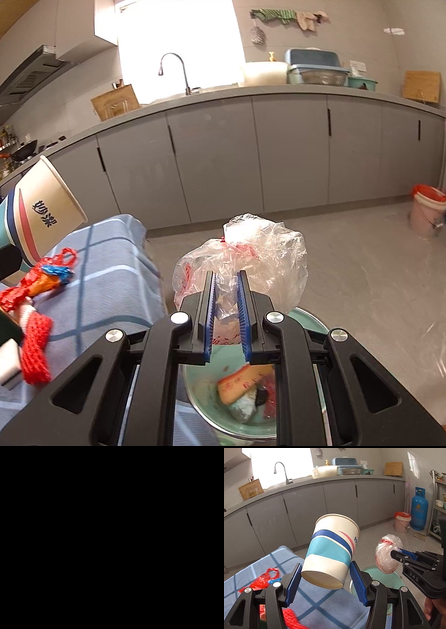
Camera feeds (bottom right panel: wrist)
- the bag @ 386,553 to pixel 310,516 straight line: 38.9 inches.
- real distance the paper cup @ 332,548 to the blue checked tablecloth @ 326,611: 6.6 inches.
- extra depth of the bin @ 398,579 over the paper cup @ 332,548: 9.2 inches.
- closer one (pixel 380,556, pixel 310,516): Pixel 380,556.
